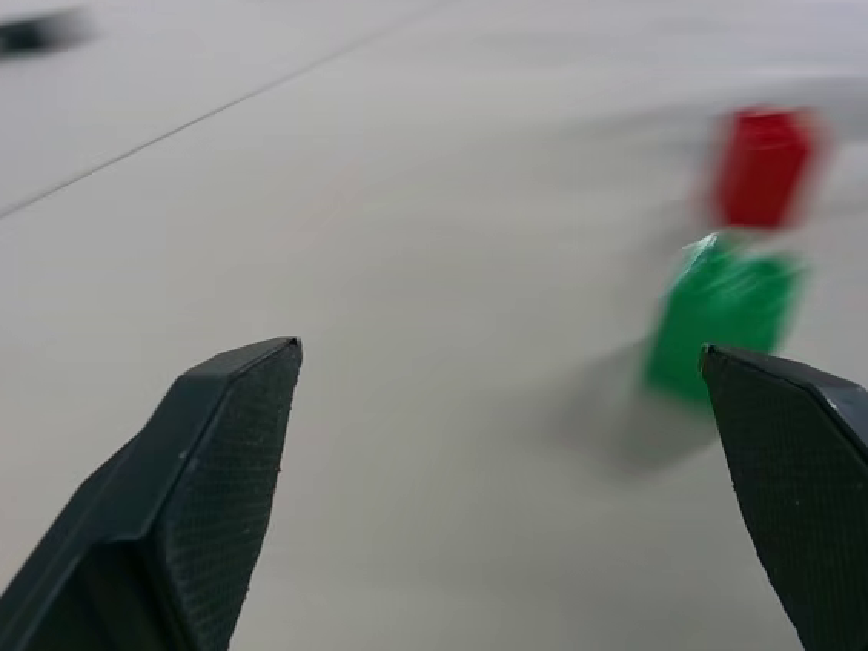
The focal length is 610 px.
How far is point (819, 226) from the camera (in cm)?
25.1
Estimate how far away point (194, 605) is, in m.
0.063
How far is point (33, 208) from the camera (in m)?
0.289
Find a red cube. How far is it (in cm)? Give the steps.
Pixel: (770, 152)
Edge pixels: (754, 227), (777, 111)
Apparent size = sqrt((777 - 754)**2 + (227 - 111)**2) = 118 px
Physical size ~ 4.9 cm
Distance from the camera = focal length * physical size / apparent size = 610 * 4.9 / 118 = 25.3 cm
